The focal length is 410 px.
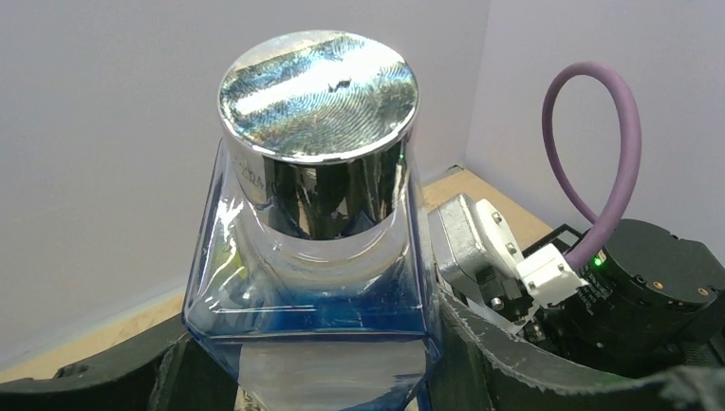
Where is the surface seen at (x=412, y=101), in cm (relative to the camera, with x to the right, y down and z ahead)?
(0.8, -1.6, 6.5)

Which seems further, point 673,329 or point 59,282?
point 59,282

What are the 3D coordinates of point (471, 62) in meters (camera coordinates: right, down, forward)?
(0.246, -0.325, 0.936)

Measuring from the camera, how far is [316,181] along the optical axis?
6.2 centimetres

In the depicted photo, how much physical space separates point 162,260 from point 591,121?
33.76 inches

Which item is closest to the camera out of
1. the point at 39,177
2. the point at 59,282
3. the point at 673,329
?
the point at 673,329

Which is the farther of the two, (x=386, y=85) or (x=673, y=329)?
(x=673, y=329)

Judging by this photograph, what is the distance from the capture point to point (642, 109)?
2.282 ft

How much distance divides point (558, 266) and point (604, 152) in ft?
2.361

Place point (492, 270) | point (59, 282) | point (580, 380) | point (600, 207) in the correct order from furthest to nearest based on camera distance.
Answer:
point (600, 207)
point (59, 282)
point (492, 270)
point (580, 380)

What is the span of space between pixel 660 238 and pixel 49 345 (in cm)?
89.9

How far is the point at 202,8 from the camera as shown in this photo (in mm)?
583

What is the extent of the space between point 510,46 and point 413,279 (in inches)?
36.23

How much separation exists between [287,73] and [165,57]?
620mm

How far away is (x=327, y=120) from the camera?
0.205 ft

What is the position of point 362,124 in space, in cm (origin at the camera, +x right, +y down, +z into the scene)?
(0.0, -1.2, 6.2)

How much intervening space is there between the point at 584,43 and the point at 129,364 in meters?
0.864

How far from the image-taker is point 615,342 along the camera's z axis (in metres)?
0.213

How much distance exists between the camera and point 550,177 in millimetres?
902

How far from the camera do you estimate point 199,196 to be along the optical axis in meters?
0.738

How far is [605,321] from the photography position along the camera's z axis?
209 mm

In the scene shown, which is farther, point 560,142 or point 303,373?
point 560,142

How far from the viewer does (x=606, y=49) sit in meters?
0.713
